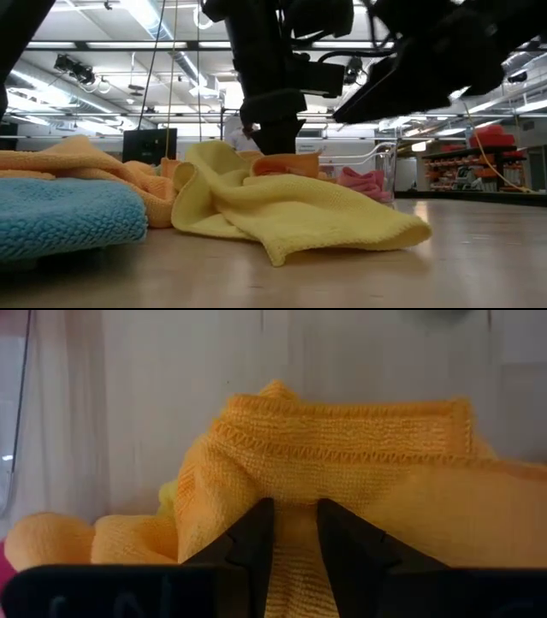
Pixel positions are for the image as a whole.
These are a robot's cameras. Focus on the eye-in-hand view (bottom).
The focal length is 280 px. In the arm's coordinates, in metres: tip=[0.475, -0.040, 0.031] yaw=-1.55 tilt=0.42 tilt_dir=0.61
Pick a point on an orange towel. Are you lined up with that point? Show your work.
Orange towel: at (341, 456)
Spot straight below the gripper: (301, 515)
Error right in the image ~ 0.015 m
Error up in the image ~ 0.024 m
Image right, in the arm's axes = (cos(yaw), sin(yaw)) = (cos(-1.55), sin(-1.55)) = (0.021, -1.000)
Image up, in the arm's axes = (-sin(yaw), cos(yaw)) = (1.000, 0.021)
Move = error right * image right + error up * image up = 0.015 * (0.021, -1.000) + 0.024 * (1.000, 0.021) = (0.024, -0.014) m
Goal = tip + move = (0.475, -0.040) + (0.024, -0.014) = (0.499, -0.054) m
Length of the move = sqrt(0.024**2 + (-0.014)**2) = 0.028 m
Lined up (within 0.02 m)? 0.028 >= 0.02, so no
